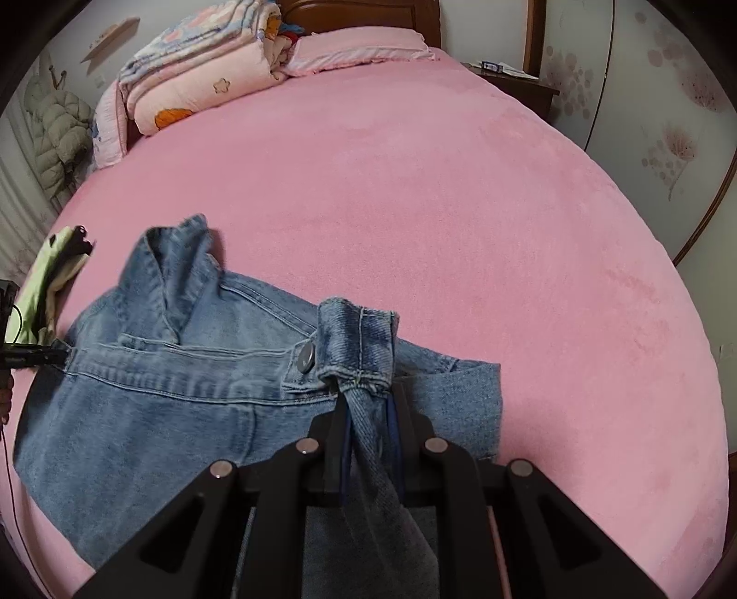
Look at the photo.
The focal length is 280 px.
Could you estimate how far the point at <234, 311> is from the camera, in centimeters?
Approx. 19.5 cm
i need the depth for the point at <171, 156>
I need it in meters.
Approx. 0.456 m
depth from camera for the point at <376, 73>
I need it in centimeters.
Approx. 62.3 cm
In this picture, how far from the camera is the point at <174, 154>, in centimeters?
Approx. 46.2 cm
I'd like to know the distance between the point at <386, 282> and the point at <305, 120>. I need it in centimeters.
Approx. 42.0 cm
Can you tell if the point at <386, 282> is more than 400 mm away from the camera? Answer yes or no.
No
